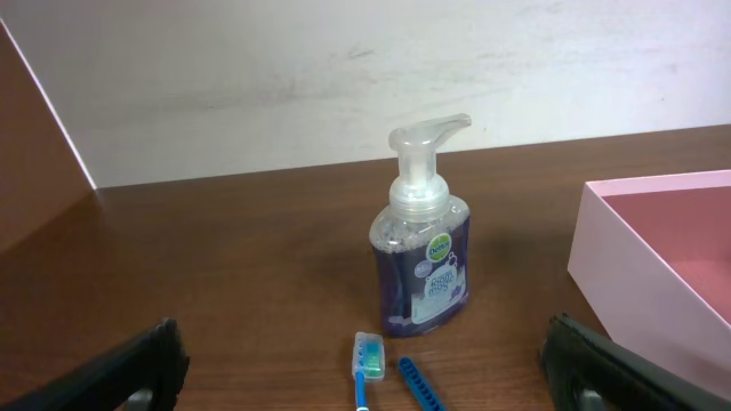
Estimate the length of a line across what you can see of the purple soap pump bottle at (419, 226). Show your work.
Real span ≈ 16.8 cm
Edges: (417, 335), (421, 123)
Span in pixels = √((421 - 417)² + (335 - 123)²) = 212 px
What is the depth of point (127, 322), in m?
0.362
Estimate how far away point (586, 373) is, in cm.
7.7
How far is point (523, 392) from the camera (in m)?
0.252
